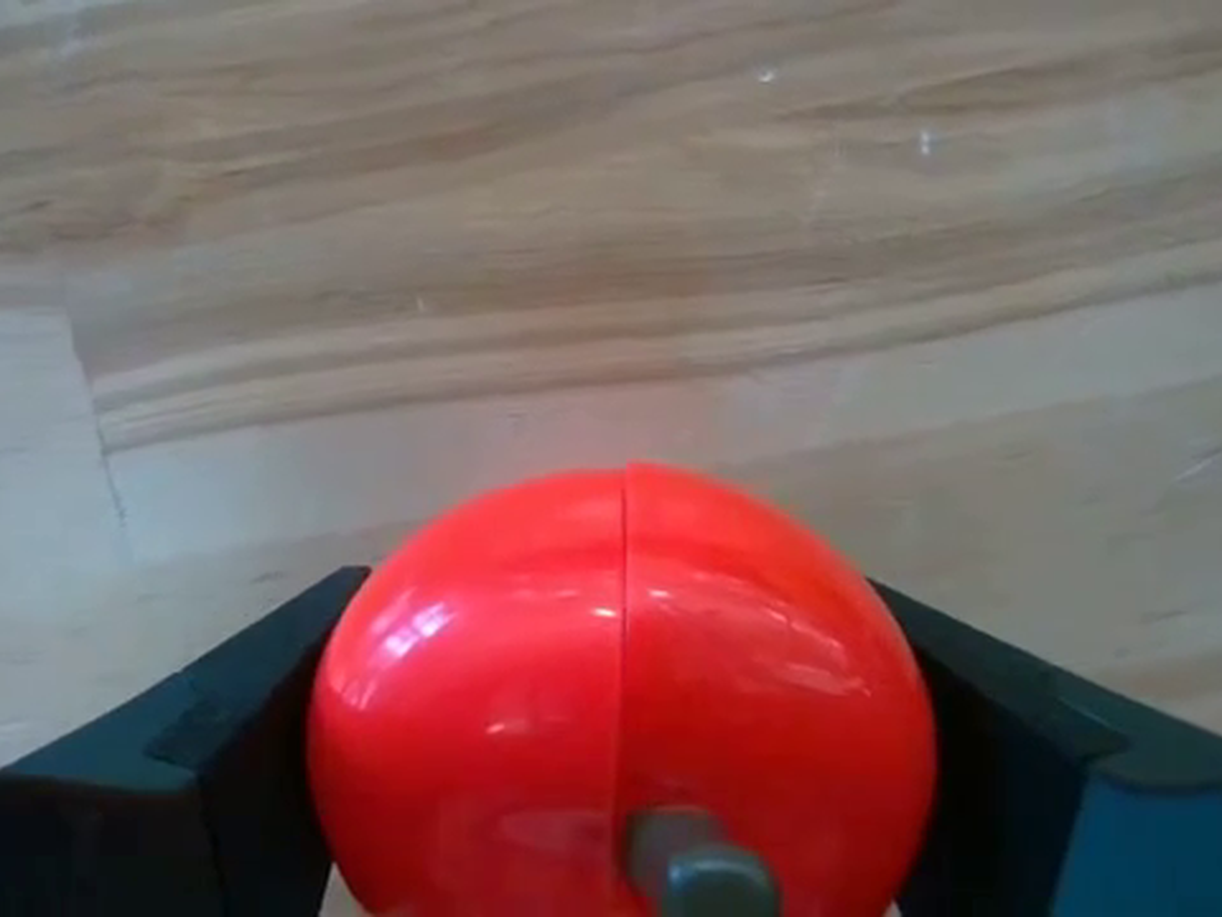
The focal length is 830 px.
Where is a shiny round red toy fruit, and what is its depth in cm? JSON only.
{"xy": [614, 653], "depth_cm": 6.7}
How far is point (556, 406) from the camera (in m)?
0.120
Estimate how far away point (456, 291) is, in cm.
11.8
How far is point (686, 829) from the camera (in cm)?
6.2
